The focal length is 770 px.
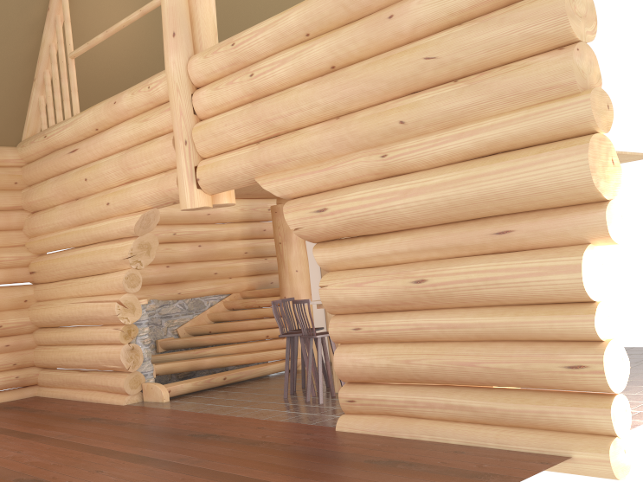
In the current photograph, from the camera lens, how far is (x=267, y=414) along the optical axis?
9101 mm

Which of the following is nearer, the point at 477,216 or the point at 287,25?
the point at 477,216

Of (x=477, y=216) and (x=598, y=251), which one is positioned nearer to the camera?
(x=598, y=251)

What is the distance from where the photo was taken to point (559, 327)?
19.8 ft

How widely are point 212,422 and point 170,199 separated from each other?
9.90 feet

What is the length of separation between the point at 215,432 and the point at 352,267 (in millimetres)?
2398

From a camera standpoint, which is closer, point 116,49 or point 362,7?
point 362,7

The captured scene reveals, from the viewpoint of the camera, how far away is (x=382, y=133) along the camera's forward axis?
7.32 meters

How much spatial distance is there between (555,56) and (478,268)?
1.81 m

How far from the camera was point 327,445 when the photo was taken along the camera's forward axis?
23.5 ft

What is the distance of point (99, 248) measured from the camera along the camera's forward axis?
457 inches

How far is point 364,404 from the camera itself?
761cm

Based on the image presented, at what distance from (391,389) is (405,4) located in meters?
3.61

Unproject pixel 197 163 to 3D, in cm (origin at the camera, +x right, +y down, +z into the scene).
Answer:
(-155, -96, 960)

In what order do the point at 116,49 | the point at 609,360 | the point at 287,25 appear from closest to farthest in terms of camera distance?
the point at 609,360 < the point at 287,25 < the point at 116,49

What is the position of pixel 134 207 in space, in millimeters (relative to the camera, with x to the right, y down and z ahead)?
(-2622, -472, 10737)

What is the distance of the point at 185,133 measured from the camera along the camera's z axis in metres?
9.59

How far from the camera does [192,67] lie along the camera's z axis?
952 cm

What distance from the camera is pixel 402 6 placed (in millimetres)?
7174

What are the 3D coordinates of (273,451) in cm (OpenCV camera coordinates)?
(-45, 198, 712)

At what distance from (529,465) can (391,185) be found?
2.81m

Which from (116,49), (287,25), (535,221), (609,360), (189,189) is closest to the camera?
(609,360)

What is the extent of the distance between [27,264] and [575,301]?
10.3 meters
